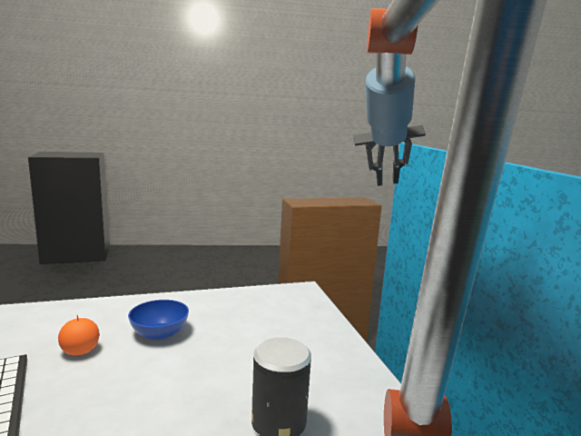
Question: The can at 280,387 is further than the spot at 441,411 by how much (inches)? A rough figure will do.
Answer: 4 inches

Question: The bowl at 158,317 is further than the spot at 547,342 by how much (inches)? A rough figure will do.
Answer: 7 inches

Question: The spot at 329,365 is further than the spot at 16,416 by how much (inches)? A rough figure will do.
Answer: 6 inches

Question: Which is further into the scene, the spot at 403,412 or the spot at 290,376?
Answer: the spot at 290,376

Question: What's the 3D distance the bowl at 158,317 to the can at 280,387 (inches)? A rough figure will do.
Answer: 15 inches

